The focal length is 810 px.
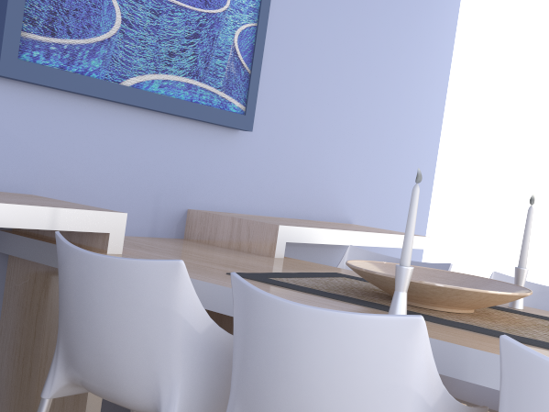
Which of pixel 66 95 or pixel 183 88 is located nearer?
pixel 66 95

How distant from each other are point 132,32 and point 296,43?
1.08 metres

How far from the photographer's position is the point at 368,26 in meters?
4.19

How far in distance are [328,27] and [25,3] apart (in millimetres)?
1779

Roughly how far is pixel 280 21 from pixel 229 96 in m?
0.53

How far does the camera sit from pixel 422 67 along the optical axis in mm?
4707

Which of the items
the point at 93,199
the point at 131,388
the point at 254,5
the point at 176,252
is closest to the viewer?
the point at 131,388

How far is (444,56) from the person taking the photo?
492cm

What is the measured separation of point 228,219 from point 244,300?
5.02ft

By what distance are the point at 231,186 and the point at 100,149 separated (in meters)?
0.76

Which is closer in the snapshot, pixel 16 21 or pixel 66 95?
pixel 16 21

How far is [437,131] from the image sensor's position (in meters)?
4.97

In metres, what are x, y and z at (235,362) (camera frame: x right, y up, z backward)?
(-0.08, -0.32, -1.68)

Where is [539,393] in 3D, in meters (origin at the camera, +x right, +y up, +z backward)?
(0.41, -0.29, -1.27)

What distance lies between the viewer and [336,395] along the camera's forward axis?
1481 millimetres

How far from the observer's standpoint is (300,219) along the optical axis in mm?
3853

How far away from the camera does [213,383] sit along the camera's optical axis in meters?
1.88

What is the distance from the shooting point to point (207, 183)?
3.34 metres

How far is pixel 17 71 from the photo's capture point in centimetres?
247

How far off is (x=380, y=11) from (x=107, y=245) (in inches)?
97.0

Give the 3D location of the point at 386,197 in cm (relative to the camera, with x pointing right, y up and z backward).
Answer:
(62, 5, -457)

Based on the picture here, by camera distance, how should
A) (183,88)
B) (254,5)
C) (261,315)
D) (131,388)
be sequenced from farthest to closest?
(254,5) → (183,88) → (131,388) → (261,315)

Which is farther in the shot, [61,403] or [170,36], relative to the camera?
[170,36]
